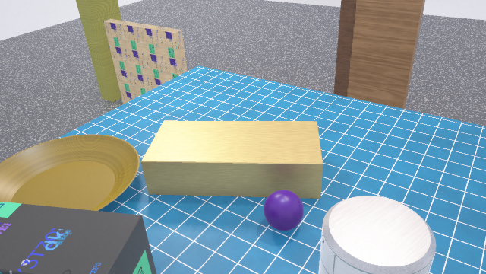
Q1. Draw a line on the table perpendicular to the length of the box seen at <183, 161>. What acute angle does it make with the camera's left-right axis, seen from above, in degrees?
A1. 83 degrees

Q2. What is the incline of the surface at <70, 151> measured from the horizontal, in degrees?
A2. 33 degrees

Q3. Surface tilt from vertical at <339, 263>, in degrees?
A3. 0 degrees

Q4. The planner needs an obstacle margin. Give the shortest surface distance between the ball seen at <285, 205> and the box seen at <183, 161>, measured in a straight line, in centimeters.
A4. 2.3 cm

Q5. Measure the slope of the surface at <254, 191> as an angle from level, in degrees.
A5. 90 degrees

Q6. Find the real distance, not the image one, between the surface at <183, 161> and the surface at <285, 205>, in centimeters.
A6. 13.2 cm

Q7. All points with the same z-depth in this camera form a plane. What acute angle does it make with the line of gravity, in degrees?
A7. 31 degrees

